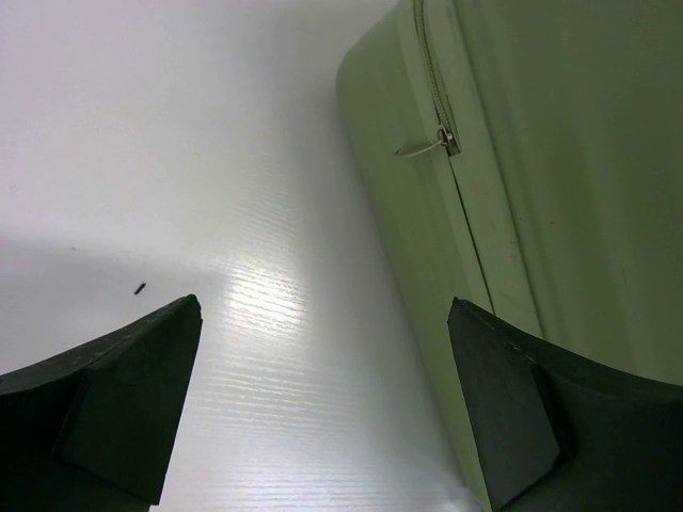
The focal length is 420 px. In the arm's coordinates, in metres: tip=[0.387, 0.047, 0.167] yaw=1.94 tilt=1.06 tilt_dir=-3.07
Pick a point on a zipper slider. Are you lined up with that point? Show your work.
Zipper slider: pixel (444, 139)
Spot straight below the gripper: (229, 308)
Error right in the image: about 0.086 m
Error up in the image: about 0.090 m
Image right, in the arm's axes = (cos(yaw), sin(yaw)) = (cos(1.94), sin(1.94)) = (-0.361, 0.933)
Image up, in the arm's axes = (-sin(yaw), cos(yaw)) = (-0.933, -0.361)
Move = error right * image right + error up * image up = 0.086 * (-0.361, 0.933) + 0.090 * (-0.933, -0.361) = (-0.115, 0.048) m
Target = tip + move = (0.387, 0.047) + (-0.115, 0.048) = (0.272, 0.095) m
Distance to move = sqrt((-0.115)^2 + 0.048^2) = 0.125 m
Lined up (within 0.02 m)? 0.125 >= 0.02, so no
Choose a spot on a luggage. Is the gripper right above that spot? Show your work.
Luggage: pixel (515, 128)
Spot straight below the gripper: (229, 308)
Error right in the image: about 0.095 m
Error up in the image: about 0.083 m
Image right, in the arm's axes = (cos(yaw), sin(yaw)) = (cos(1.94), sin(1.94)) = (-0.361, 0.933)
Image up, in the arm's axes = (-sin(yaw), cos(yaw)) = (-0.933, -0.361)
Move = error right * image right + error up * image up = 0.095 * (-0.361, 0.933) + 0.083 * (-0.933, -0.361) = (-0.112, 0.059) m
Target = tip + move = (0.387, 0.047) + (-0.112, 0.059) = (0.275, 0.106) m
Distance to move = sqrt((-0.112)^2 + 0.059^2) = 0.127 m
Lined up (within 0.02 m)? 0.127 >= 0.02, so no
